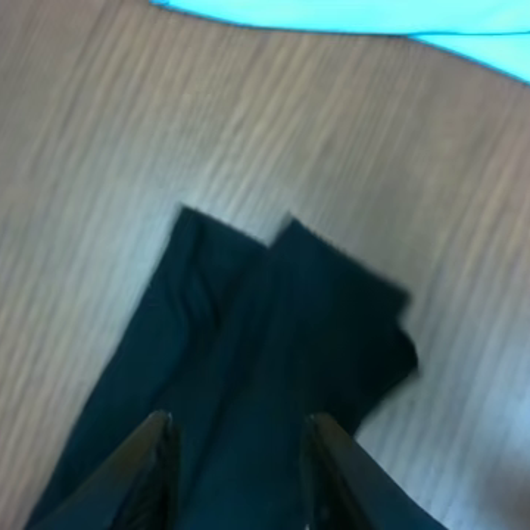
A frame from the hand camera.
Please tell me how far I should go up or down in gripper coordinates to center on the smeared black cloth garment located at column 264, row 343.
11.3 centimeters down
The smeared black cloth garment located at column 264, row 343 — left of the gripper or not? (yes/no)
No
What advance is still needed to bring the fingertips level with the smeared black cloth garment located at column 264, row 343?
20.1 centimeters
